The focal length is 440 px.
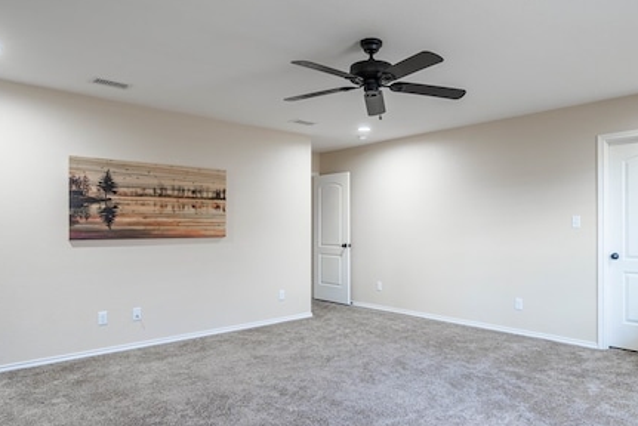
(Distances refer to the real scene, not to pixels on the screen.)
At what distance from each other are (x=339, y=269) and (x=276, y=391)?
11.9ft

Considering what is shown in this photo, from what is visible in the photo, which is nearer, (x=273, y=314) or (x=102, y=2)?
(x=102, y=2)

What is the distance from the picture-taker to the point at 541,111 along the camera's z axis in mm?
4472

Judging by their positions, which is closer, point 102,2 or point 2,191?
point 102,2

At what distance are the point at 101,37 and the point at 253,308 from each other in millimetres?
3199

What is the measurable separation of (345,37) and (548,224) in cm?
297

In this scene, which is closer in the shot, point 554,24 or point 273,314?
point 554,24

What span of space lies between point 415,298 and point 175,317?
2.94 meters

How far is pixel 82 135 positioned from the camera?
4.25 metres

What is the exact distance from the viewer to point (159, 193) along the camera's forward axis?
4599mm

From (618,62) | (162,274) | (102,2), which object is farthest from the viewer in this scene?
(162,274)

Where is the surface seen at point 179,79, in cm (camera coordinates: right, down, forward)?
(-110, -106, 375)

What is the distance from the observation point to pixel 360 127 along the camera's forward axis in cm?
533

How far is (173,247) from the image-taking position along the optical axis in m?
4.69

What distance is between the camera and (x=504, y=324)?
4.69 m

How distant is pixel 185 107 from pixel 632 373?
4.66 m

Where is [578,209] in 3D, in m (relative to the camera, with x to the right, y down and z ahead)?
(2.59, -0.03, 4.19)

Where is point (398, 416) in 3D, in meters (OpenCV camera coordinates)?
(0.50, 1.27, 2.62)

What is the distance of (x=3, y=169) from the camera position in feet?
12.7

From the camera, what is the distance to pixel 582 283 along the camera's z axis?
13.5 feet

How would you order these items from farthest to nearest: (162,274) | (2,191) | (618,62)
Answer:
(162,274) > (2,191) > (618,62)

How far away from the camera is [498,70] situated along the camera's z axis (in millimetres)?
3334

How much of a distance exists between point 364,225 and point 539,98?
3.06 m
